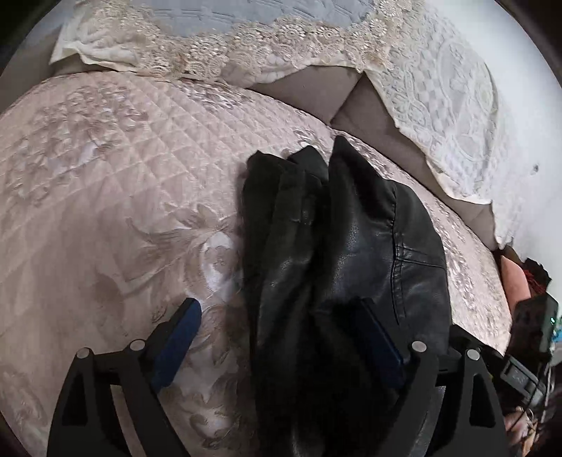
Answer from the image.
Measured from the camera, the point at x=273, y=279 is 110 millimeters away.
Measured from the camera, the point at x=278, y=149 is 247 millimeters away.
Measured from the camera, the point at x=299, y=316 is 106 millimeters away.
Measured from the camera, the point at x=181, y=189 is 149 millimeters away.
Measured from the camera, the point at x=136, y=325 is 88 millimeters away.
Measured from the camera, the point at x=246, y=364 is 104 millimeters away.
